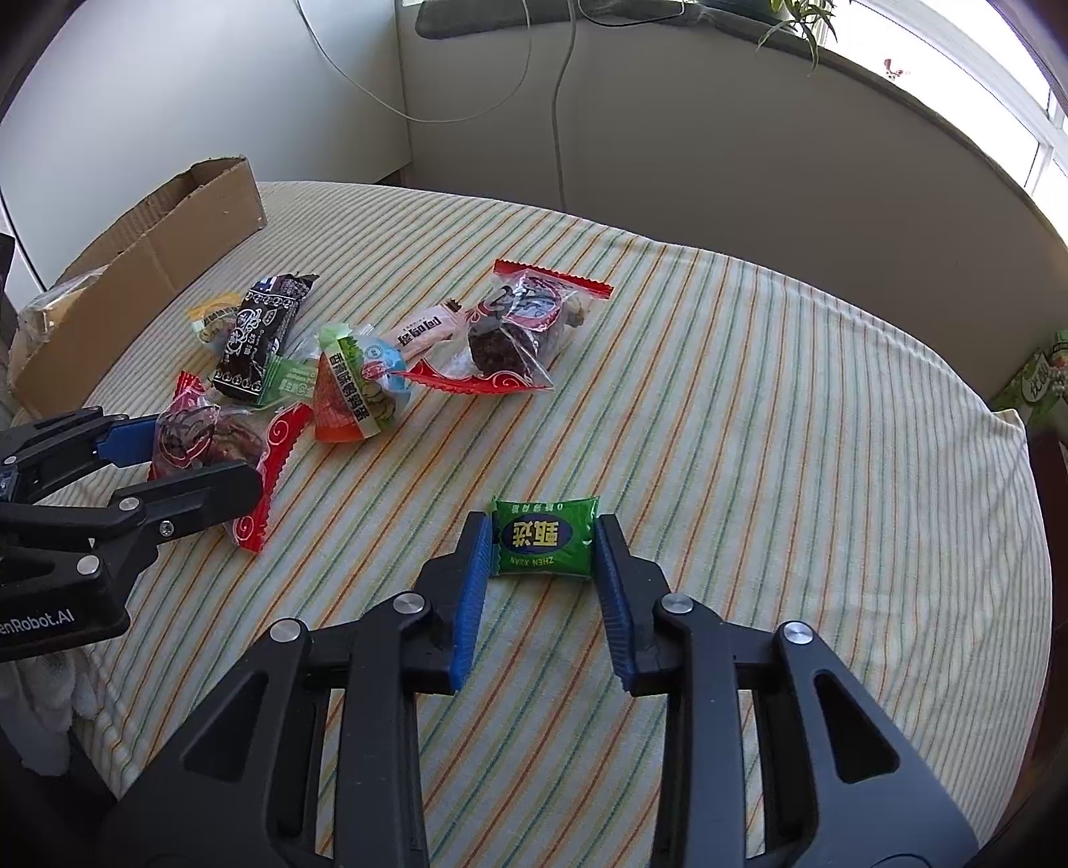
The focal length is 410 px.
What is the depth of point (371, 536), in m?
0.126
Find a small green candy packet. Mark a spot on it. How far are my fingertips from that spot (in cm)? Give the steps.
Where the fingertips would meet: pixel (539, 533), depth ≈ 12.9 cm
Small green candy packet: pixel (535, 537), depth ≈ 11.8 cm
Forward = object depth - fingertip depth = 11.8 - 12.9 = -1.1 cm
Right of the fingertips ≈ -0.1 cm
Down from the fingertips ≈ -0.2 cm
Total distance = √(forward² + right² + down²) = √((-1.1)² + (-0.1)² + (-0.2)²) = 1.1 cm
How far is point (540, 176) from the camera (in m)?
0.551
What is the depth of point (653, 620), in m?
0.073
